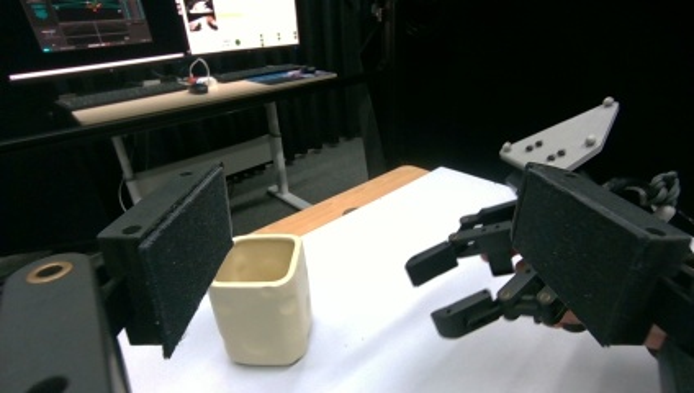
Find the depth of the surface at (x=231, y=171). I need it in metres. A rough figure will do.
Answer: As far as I can tell, the surface at (x=231, y=171) is 1.9 metres from the camera.
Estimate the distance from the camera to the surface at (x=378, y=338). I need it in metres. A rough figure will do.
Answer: The surface at (x=378, y=338) is at a depth of 0.4 metres.
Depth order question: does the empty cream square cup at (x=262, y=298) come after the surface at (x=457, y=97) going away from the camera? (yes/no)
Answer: No
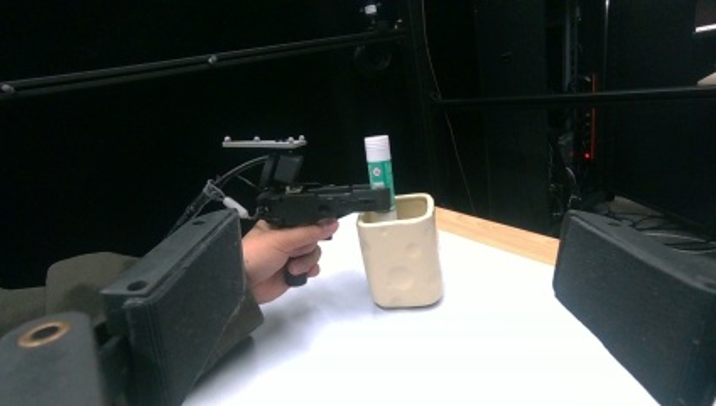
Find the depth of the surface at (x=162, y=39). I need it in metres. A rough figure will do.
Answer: As far as I can tell, the surface at (x=162, y=39) is 1.1 metres from the camera.
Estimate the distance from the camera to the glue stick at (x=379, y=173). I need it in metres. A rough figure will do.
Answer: The glue stick at (x=379, y=173) is at a depth of 0.4 metres.
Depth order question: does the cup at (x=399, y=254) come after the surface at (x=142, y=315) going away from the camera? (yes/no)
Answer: Yes
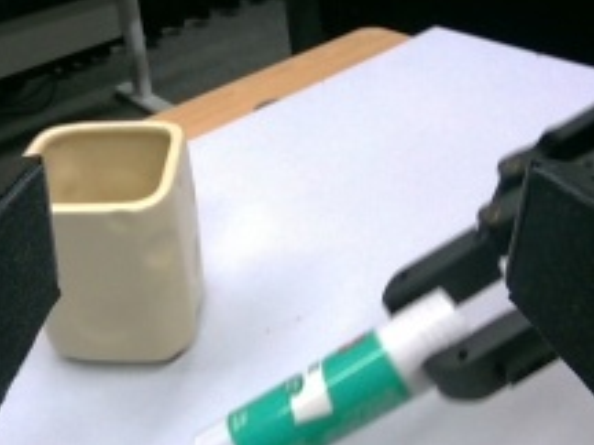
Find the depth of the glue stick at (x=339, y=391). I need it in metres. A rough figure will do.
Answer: As far as I can tell, the glue stick at (x=339, y=391) is 0.2 metres from the camera.
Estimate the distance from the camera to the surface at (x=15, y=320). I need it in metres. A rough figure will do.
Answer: The surface at (x=15, y=320) is at a depth of 0.1 metres.
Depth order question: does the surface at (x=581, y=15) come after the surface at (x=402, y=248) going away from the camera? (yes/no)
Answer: Yes
